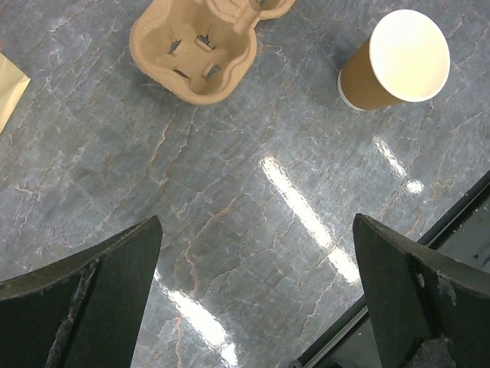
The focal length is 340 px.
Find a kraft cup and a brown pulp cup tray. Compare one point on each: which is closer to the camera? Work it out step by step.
Kraft cup: at (402, 64), depth ≈ 31.7 cm
Brown pulp cup tray: at (192, 40), depth ≈ 35.5 cm
Depths: 31.7 < 35.5
Closer: kraft cup
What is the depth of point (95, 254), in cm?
9.9
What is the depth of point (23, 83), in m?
0.310
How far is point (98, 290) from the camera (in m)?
0.093
